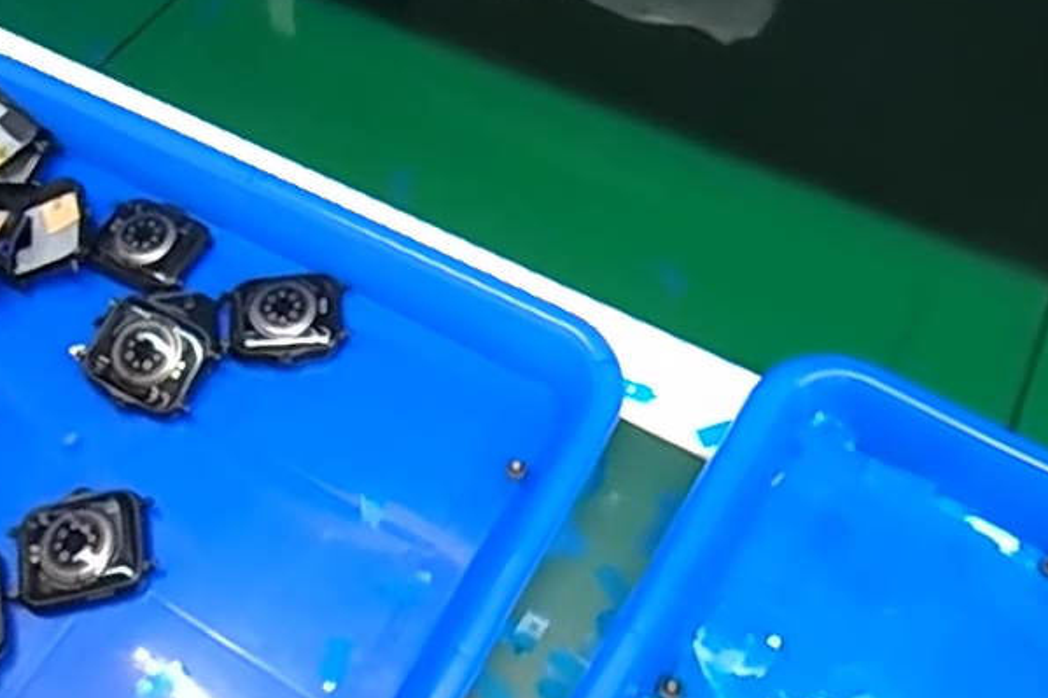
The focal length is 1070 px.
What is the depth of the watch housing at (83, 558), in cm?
36.0
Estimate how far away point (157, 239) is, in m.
0.431
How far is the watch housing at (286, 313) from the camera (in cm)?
41.1
